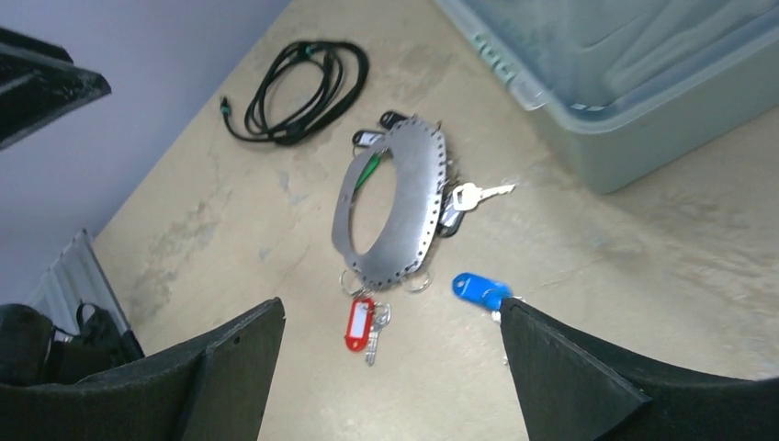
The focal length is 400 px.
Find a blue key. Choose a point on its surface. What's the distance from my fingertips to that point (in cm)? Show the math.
Where the fingertips would meet: at (391, 296), depth ~ 14.8 cm
Blue key: at (479, 289), depth ~ 31.3 cm
Ahead = object depth - fingertip depth = 31.3 - 14.8 = 16.5 cm
Right of the fingertips ~ 6.6 cm
Down from the fingertips ~ 2.4 cm
Straight-line distance = sqrt(ahead**2 + right**2 + down**2) = sqrt(16.5**2 + 6.6**2 + 2.4**2) = 17.9 cm
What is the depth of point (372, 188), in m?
0.41
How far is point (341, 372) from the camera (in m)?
0.34
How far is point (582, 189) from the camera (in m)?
0.32
